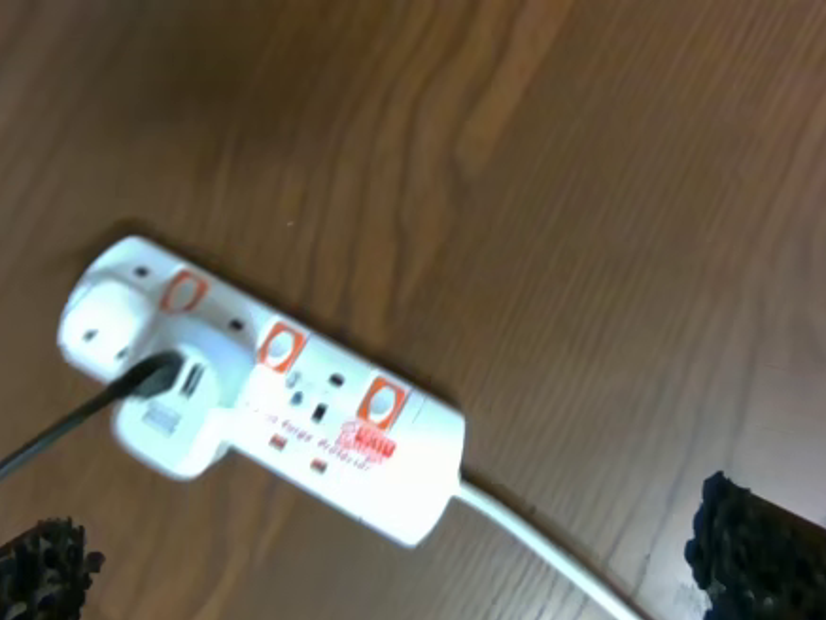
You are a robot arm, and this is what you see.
Suppose you drive the end effector forward by 90 mm. Would you still come up short of the white socket strip at (280, 397)? (Y/N)
Answer:
Y.
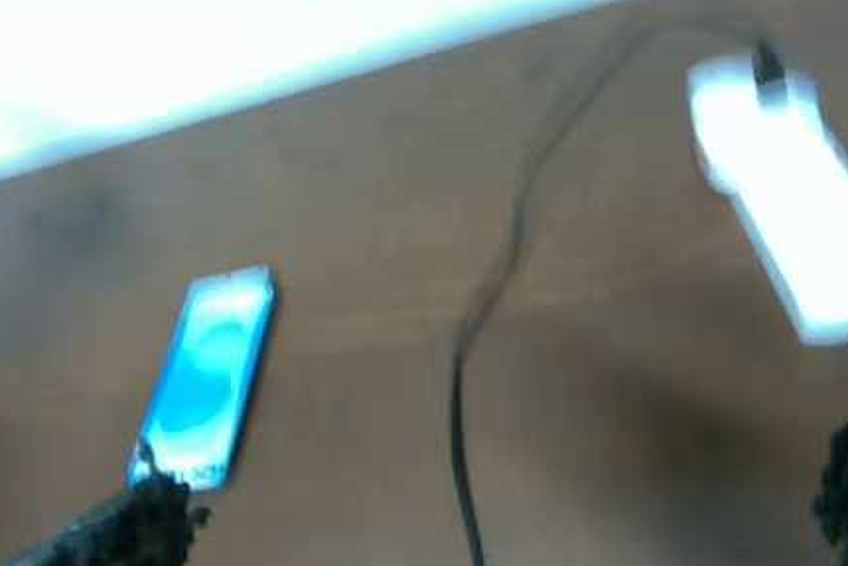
Suppose you drive the end effector forward by 600 mm. Would you still come up short of the phone at (192, 426)? (Y/N)
Answer:
N.
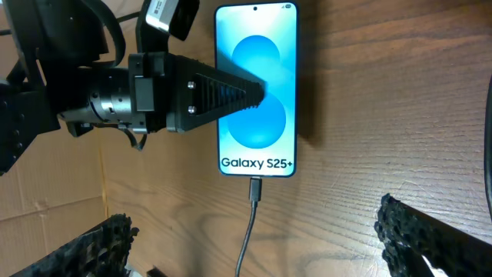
Suppose you drive the end effector forward by 390 mm. Would you still come up short of the phone at (257, 27)? (Y/N)
Answer:
N.
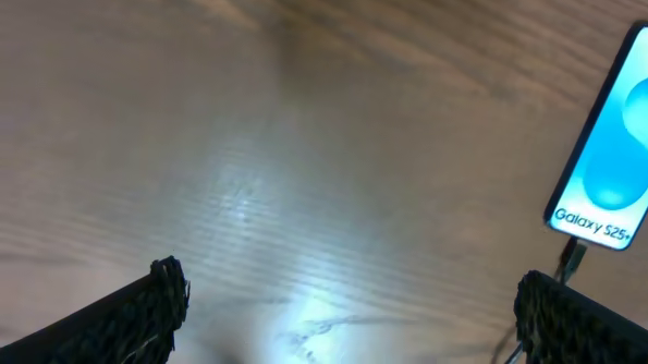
Suppose you drive the end effector forward by 90 mm. Would you still come up short of the phone at (639, 120)? (Y/N)
Answer:
Y.
